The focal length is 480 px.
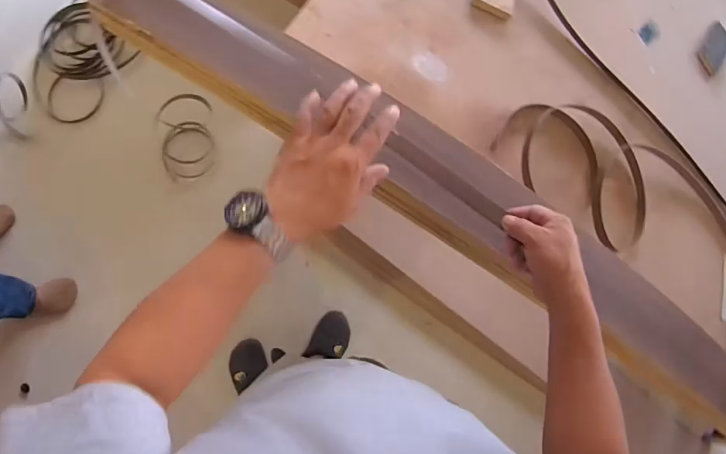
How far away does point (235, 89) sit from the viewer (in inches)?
21.97

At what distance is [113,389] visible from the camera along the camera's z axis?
310 millimetres

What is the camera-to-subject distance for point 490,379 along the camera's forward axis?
1234 millimetres

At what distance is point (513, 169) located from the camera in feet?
2.26

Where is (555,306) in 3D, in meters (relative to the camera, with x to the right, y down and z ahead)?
(0.206, 0.087, 0.471)

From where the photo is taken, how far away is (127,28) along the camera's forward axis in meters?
0.53

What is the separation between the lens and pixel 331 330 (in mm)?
1366

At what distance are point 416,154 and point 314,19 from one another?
0.28m

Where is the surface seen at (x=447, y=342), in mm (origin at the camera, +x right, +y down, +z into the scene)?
(253, 337, 1356)

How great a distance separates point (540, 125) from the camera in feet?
2.29

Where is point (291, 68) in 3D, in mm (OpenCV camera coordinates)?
(-83, -190, 547)

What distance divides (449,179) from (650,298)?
1.315 ft

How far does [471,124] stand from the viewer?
27.12 inches

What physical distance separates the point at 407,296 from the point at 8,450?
1.18 meters

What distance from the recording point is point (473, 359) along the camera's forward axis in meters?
1.30
